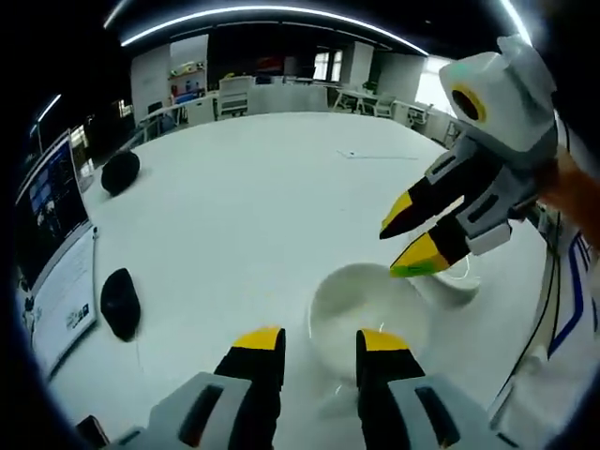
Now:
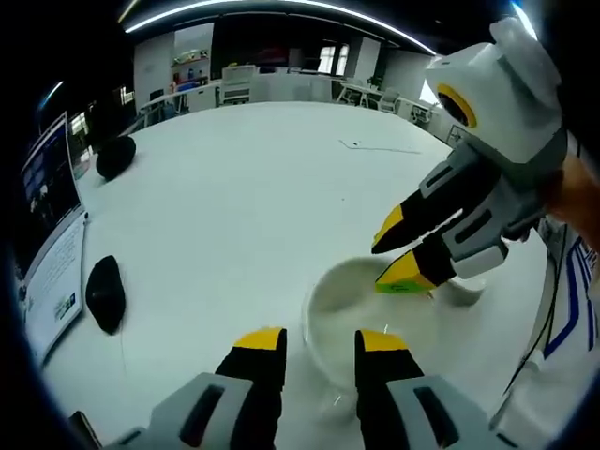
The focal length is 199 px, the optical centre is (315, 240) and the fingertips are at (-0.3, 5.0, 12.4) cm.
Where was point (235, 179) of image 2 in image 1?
[239, 193]
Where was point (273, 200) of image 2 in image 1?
[275, 212]
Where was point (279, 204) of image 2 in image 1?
[282, 216]
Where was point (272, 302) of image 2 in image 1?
[276, 305]
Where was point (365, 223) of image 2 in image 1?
[362, 229]
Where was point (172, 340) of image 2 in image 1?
[184, 345]
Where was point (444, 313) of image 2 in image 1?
[440, 312]
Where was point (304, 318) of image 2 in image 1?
[307, 319]
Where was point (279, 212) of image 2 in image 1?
[282, 223]
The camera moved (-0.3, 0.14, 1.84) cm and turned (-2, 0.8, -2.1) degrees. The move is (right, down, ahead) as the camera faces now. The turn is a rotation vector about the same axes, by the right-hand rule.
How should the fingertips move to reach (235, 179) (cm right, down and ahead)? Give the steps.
In image 1: (239, 193)
Lens distortion: small
Corrected for the turn = (239, 193) rotated by (2, -0.8, 2.1) degrees = (237, 182)
Parallax in y = 182 − 179 = 3 px, too small to triangulate
Depth ≈ 29.6 cm
Right of the camera ≈ -13.1 cm
Down from the camera ≈ -10.0 cm
From the fingertips = (right, down, depth) − fingertips = (-13.1, -10.0, 29.6) − (-0.3, 5.0, 12.4) = (-12.8, -15.0, 17.2) cm
Would the fingertips close on that exact spot? no
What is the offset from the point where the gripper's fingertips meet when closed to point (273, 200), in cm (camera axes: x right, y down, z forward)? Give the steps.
In image 1: (275, 212)
Lens distortion: small
Corrected for the turn = (275, 212) rotated by (2, -0.8, 2.1) degrees = (273, 203)
Parallax in y = 203 − 200 = 3 px, too small to triangulate
Depth ≈ 27.2 cm
Right of the camera ≈ -6.0 cm
Down from the camera ≈ -5.7 cm
From the fingertips = (right, down, depth) − fingertips = (-6.0, -5.7, 27.2) − (-0.3, 5.0, 12.4) = (-5.7, -10.7, 14.8) cm
Would the fingertips close on that exact spot? no
